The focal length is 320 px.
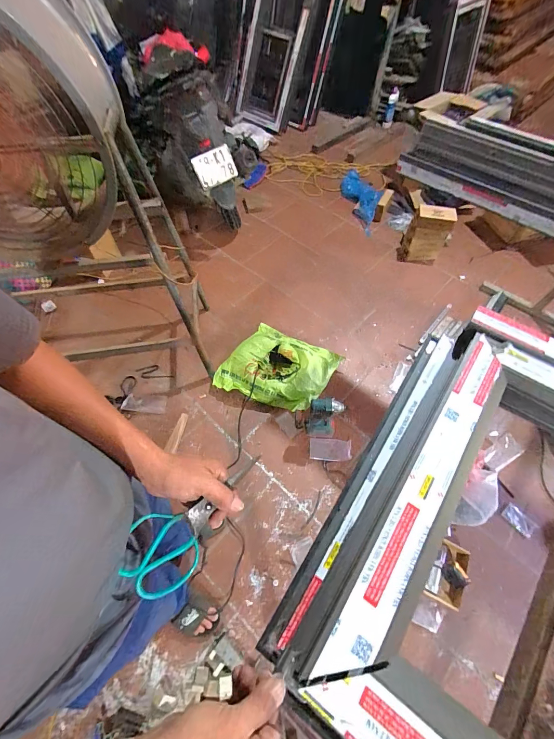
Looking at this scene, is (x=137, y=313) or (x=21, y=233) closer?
(x=21, y=233)

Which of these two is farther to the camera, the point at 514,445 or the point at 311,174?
the point at 311,174

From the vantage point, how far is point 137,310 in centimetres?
175.3

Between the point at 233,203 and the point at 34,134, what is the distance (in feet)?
3.339

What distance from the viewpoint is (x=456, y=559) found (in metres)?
1.149

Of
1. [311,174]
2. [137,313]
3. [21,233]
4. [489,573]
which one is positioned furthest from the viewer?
[311,174]

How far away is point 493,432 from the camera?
1.413 m

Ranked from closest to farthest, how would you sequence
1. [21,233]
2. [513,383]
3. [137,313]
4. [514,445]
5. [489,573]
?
[513,383] < [21,233] < [489,573] < [514,445] < [137,313]

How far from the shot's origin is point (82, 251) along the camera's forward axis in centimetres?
103.5

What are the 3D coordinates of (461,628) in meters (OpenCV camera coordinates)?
(0.600, 0.840, 1.055)

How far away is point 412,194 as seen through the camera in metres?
2.446

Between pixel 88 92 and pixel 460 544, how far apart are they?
180.1 centimetres

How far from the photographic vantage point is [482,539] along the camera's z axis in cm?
120.9

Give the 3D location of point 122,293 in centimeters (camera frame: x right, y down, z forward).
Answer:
(-82.7, -40.5, 173.7)

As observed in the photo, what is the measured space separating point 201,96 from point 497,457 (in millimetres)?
2009

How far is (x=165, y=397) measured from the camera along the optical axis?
4.797 ft

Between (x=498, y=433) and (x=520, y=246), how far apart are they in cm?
140.3

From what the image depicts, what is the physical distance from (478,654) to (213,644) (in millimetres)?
838

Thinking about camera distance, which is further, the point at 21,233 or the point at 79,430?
the point at 21,233

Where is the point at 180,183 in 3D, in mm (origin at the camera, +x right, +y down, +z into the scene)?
(-527, -1010, 1766)

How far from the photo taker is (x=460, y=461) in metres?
0.433

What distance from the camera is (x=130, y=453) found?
403mm

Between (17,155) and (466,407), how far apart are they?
1.117m
